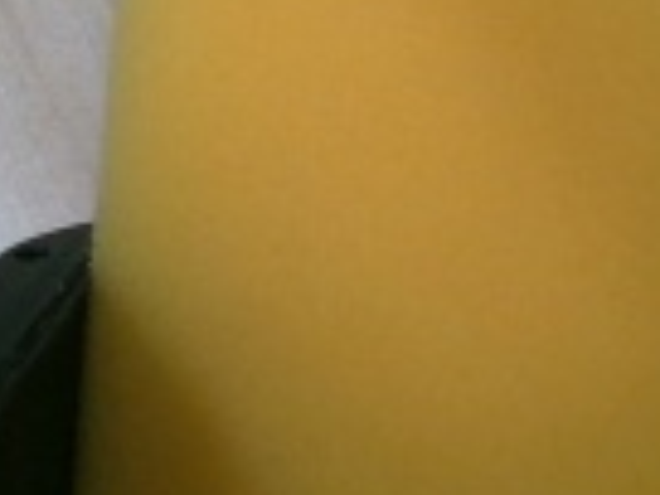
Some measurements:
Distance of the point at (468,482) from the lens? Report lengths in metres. The point at (468,482) sits about 0.072 metres away.
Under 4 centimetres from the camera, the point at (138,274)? no
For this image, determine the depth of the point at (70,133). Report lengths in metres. About 0.129 metres.
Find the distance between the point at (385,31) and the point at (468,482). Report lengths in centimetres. Somewhere around 3.2 centimetres.
